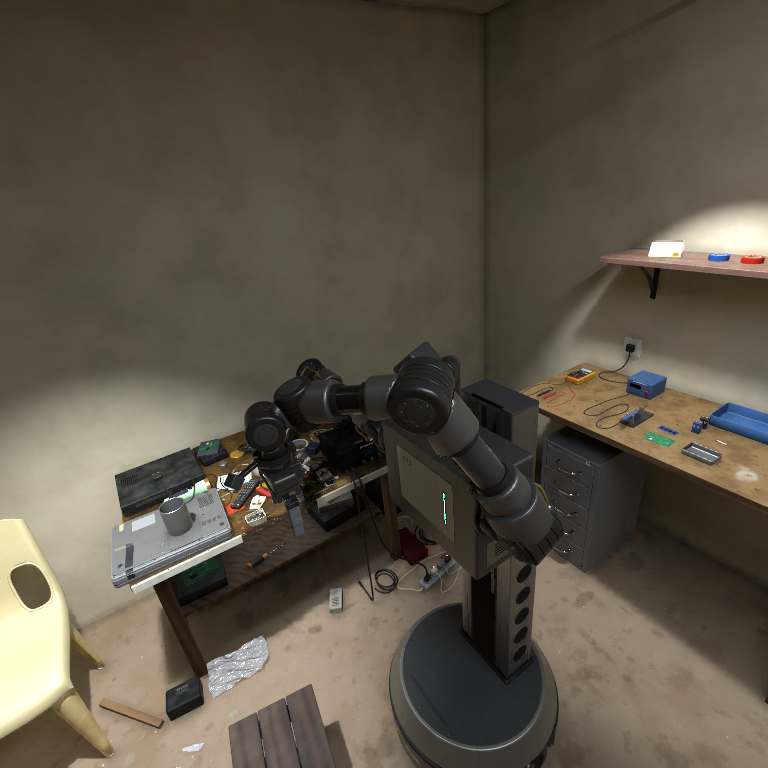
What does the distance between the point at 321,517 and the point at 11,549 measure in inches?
46.77

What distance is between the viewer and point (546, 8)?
1883 millimetres

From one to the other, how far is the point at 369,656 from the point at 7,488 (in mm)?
1593

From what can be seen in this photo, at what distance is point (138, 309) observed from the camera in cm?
173.9

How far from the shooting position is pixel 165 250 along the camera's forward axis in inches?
67.91

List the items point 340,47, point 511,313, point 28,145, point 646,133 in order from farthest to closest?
point 511,313 > point 340,47 > point 646,133 > point 28,145

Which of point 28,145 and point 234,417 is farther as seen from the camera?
point 234,417

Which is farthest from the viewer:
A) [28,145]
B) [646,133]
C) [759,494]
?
[646,133]

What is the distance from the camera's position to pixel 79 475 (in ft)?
5.954

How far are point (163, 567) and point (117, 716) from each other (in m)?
0.831

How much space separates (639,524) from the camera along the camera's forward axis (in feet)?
7.385

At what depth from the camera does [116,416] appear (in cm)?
182.0

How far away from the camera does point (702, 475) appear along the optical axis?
1412 mm

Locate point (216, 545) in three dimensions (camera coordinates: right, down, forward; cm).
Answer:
(-55.8, 53.8, 143.0)

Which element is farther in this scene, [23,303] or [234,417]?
[234,417]

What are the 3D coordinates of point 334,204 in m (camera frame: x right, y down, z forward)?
(-0.235, -0.853, 2.039)

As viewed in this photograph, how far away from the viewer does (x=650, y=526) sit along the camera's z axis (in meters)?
2.232

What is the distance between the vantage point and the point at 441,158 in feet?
7.456

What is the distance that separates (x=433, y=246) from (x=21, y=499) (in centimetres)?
224.6

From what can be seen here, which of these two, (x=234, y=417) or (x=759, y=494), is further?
(x=234, y=417)

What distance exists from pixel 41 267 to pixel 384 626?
1953mm

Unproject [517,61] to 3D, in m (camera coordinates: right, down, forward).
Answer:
(0.645, -1.557, 2.073)

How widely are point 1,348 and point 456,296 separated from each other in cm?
216.1
